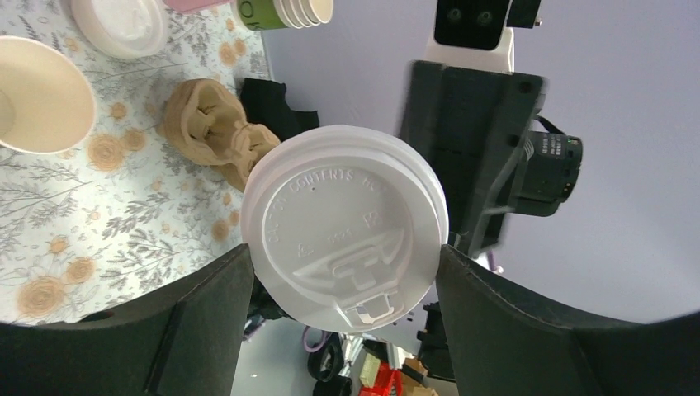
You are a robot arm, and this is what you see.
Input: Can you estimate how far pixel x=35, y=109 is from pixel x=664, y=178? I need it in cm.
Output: 88.1 centimetres
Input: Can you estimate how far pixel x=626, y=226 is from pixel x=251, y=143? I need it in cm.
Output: 70.4 centimetres
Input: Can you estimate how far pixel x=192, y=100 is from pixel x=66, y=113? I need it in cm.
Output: 15.6 centimetres
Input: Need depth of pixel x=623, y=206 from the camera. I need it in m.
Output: 0.648 metres
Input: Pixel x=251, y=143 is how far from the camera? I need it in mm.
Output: 598 millimetres
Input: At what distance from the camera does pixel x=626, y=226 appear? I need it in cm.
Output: 65.9 centimetres
